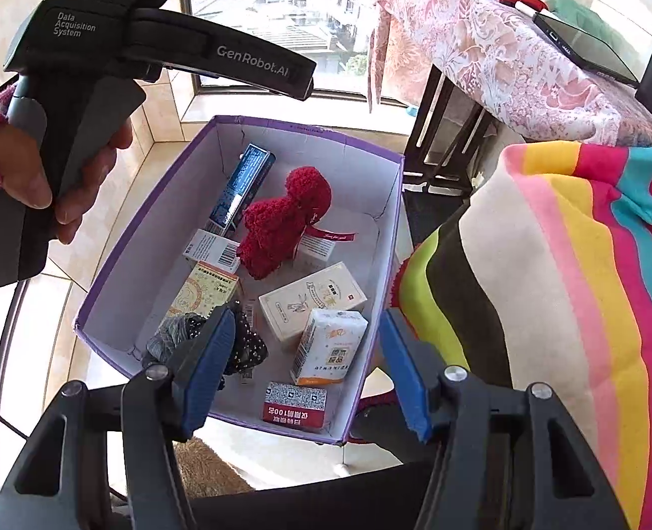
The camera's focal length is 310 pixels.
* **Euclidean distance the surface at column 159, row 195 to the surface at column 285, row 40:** 105.2 cm
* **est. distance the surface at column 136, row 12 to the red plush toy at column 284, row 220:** 26.1 cm
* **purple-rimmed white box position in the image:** column 397, row 204
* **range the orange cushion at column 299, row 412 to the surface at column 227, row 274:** Orange cushion not visible
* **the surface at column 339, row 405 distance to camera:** 26.7 cm
